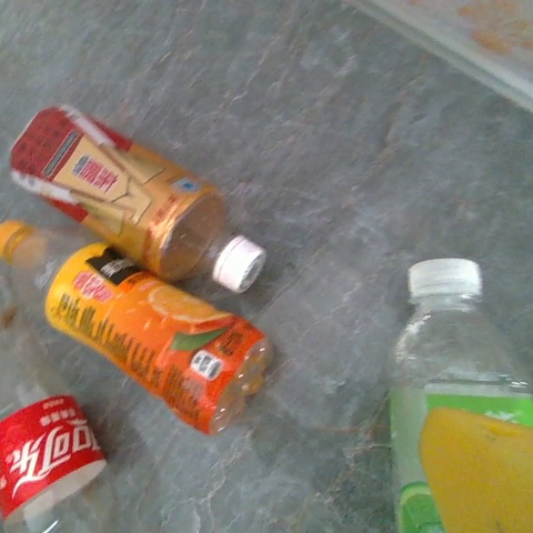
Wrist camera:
Going by the hand-eye camera, the hand must shift toward the red label @ (38, 450) down.
Centering the tool tip on the orange-label bottle @ (156, 333) calls for a sideways translation of 1.0 inches left.
Along the tool axis, the white cap @ (239, 264) sits beyond the tool tip by 5.9 inches.
Measured along the approach axis, the fingertips are short of the green-label bottle @ (454, 389) by 2.9 inches.
